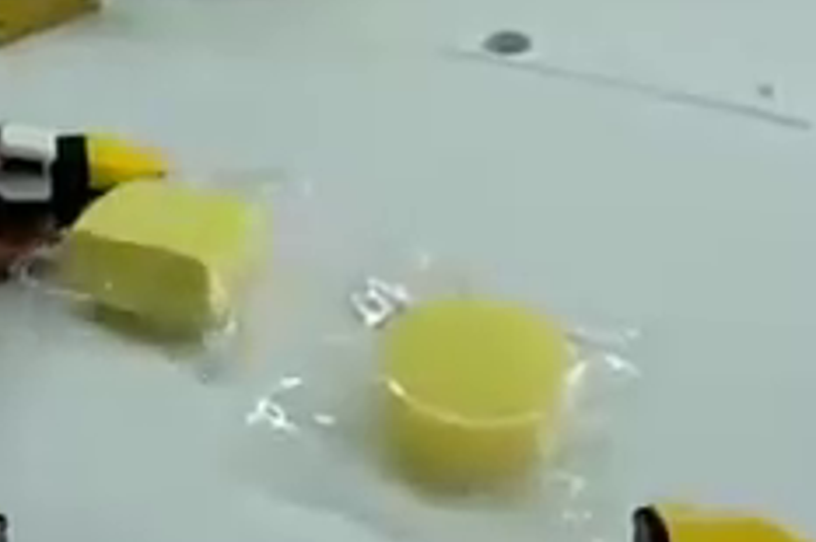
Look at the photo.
width across the yellow silicone block at 474,368 (centimetres): 7.1
camera depth of the yellow silicone block at 474,368 (centimetres): 28.4
